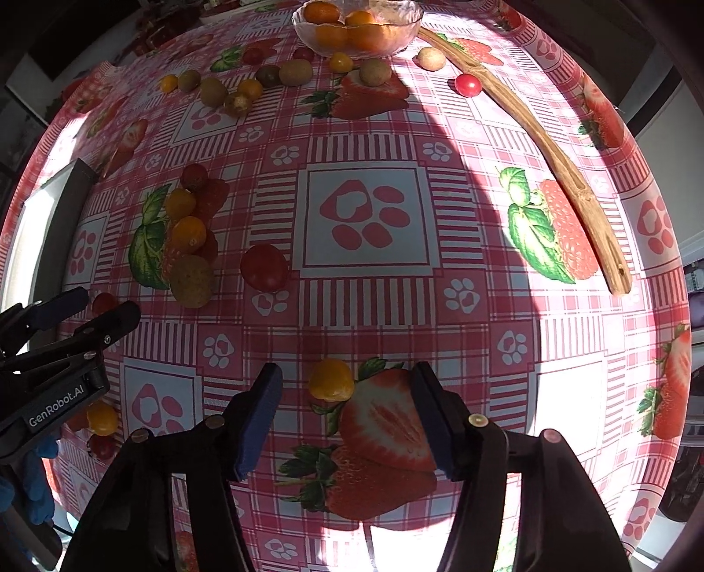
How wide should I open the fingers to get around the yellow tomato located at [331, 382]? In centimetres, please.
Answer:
1.8
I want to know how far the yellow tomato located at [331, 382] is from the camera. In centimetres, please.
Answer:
10.8
